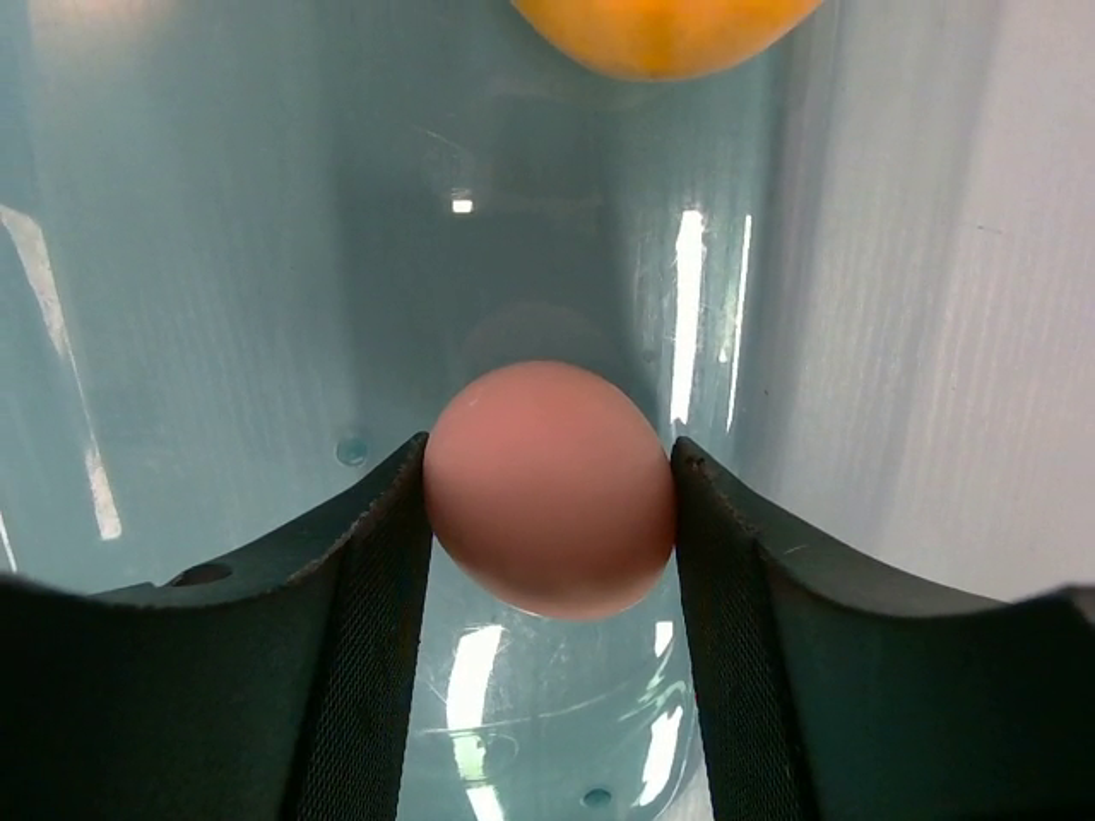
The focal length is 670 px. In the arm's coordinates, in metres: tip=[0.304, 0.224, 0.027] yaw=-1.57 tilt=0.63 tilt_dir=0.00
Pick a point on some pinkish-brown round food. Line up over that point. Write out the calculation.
Pinkish-brown round food: at (548, 513)
Where the gripper would land: (549, 490)
Gap right in the image: about 0.000 m
Gap up in the image: about 0.004 m
Image right, in the arm's axes = (cos(yaw), sin(yaw)) = (cos(-1.57), sin(-1.57)) = (0.001, -1.000)
Image up, in the arm's axes = (-sin(yaw), cos(yaw)) = (1.000, 0.001)
Move = gap right * image right + gap up * image up = 0.000 * (0.001, -1.000) + 0.004 * (1.000, 0.001) = (0.004, 0.000) m
New position = tip + move = (0.304, 0.224) + (0.004, 0.000) = (0.308, 0.224) m
Length of the move = sqrt(0.004^2 + 0.000^2) = 0.004 m
Lined up before moving (within 0.02 m)? 0.004 < 0.02, so yes
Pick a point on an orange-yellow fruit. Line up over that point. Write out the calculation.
Orange-yellow fruit: at (666, 24)
Where the gripper would land: (549, 490)
Gap right in the image: about 0.017 m
Gap up in the image: about 0.083 m
Image right, in the arm's axes = (cos(yaw), sin(yaw)) = (cos(-1.57), sin(-1.57)) = (0.001, -1.000)
Image up, in the arm's axes = (-sin(yaw), cos(yaw)) = (1.000, 0.001)
Move = gap right * image right + gap up * image up = 0.017 * (0.001, -1.000) + 0.083 * (1.000, 0.001) = (0.083, -0.017) m
New position = tip + move = (0.304, 0.224) + (0.083, -0.017) = (0.387, 0.207) m
Length of the move = sqrt(0.083^2 + (-0.017)^2) = 0.085 m
Lined up before moving (within 0.02 m)? 0.085 >= 0.02, so no
